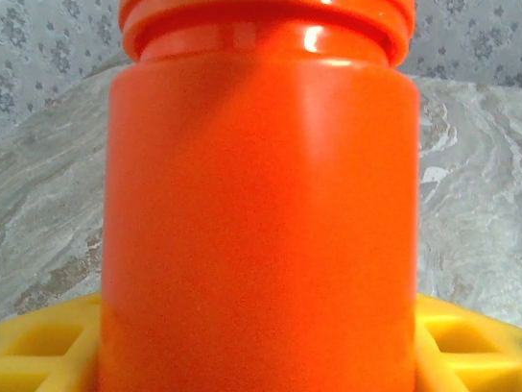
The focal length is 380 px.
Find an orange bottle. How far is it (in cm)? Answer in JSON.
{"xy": [259, 219], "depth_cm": 4.4}
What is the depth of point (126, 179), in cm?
5.0
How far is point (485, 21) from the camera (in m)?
0.550
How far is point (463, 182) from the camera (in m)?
0.381
